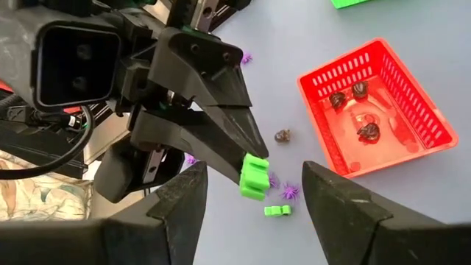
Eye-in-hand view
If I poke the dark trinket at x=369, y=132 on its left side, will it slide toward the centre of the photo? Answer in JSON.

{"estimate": "no"}

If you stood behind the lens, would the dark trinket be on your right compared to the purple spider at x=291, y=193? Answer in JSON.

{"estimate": "yes"}

